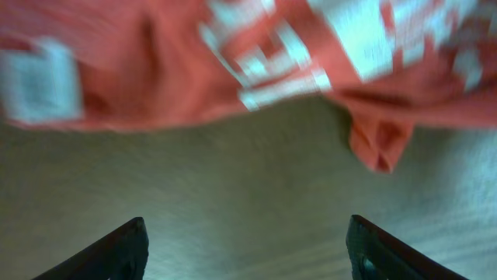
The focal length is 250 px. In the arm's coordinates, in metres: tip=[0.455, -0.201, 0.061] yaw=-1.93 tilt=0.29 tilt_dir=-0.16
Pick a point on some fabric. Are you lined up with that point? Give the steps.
Fabric: pixel (189, 62)
Where the gripper would land: (253, 173)
Error right in the picture ≈ -0.035 m
Error up in the picture ≈ 0.067 m
Picture right, in the arm's axes = (cos(yaw), sin(yaw)) = (cos(-1.93), sin(-1.93)) = (-0.352, -0.936)
Picture up, in the arm's axes = (-sin(yaw), cos(yaw)) = (0.936, -0.352)
Move = error right × picture right + error up × picture up = -0.035 × (-0.352, -0.936) + 0.067 × (0.936, -0.352) = (0.075, 0.009) m
Goal = tip + move = (0.455, -0.201) + (0.075, 0.009) = (0.530, -0.192) m
Distance to move = √(0.075² + 0.009²) = 0.076 m
Lined up (within 0.02 m)? 0.076 ≥ 0.02, so no
